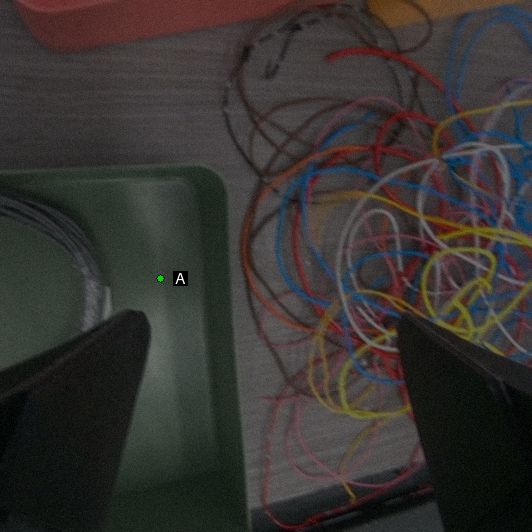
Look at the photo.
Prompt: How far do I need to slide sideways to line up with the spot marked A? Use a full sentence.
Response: Laterally, the spot marked A lies away from the gripper tips by 0.066m to the left.

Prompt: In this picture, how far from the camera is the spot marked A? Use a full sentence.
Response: From the lens, the spot marked A is about 0.252m away.

